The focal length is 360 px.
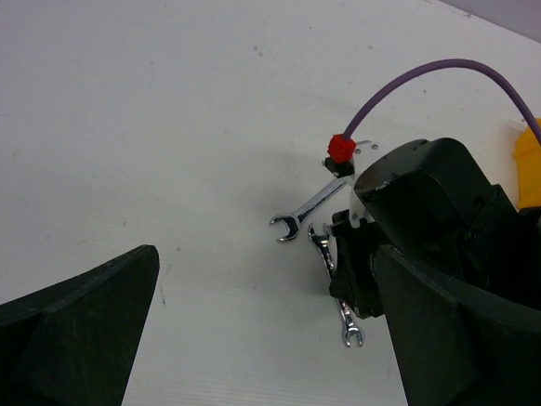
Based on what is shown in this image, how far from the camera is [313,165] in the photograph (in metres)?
0.460

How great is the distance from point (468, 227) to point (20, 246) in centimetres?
38.4

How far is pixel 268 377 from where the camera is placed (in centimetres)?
37.0

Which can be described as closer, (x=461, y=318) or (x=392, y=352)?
(x=461, y=318)

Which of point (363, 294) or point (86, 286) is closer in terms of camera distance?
point (86, 286)

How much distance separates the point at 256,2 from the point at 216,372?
484mm

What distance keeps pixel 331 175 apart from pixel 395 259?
344 mm

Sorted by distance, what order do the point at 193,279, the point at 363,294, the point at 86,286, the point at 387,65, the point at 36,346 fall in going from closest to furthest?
the point at 36,346
the point at 86,286
the point at 363,294
the point at 193,279
the point at 387,65

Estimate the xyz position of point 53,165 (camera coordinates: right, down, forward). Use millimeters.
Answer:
(-226, -39, 382)

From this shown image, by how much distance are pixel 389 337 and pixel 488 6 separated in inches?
23.65

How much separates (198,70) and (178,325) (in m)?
0.306

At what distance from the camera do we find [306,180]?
450 millimetres

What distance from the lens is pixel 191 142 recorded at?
0.429 meters

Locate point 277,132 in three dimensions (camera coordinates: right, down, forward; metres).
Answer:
(0.009, -0.089, 0.462)

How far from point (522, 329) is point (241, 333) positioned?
34.6cm

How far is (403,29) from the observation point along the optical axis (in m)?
0.584

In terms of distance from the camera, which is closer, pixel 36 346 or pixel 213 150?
pixel 36 346

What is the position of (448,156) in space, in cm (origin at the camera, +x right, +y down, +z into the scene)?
(9.9, -2.6, 19.9)

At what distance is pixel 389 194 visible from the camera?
20.9cm

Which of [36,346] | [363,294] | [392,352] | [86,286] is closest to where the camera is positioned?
[36,346]

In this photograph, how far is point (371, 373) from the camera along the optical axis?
1.305 feet

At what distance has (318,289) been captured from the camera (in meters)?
0.412

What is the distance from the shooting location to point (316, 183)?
17.85 inches
